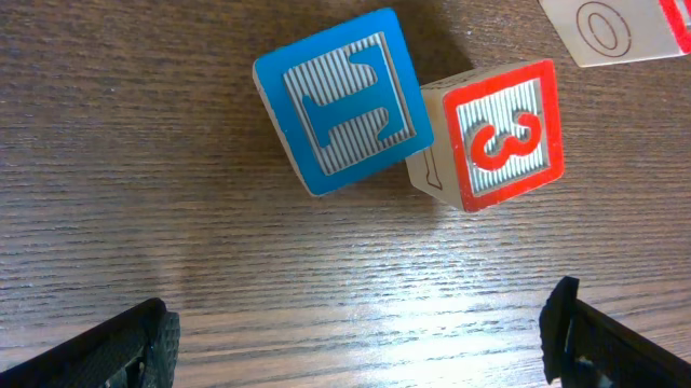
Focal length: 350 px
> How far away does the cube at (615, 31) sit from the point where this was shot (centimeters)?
Somewhere near 9.7 centimeters.
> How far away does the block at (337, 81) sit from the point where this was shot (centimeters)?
Somewhere near 7.0 centimeters.
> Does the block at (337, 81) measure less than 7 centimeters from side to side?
yes
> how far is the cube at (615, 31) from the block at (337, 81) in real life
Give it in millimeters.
Estimated: 85 millimeters.
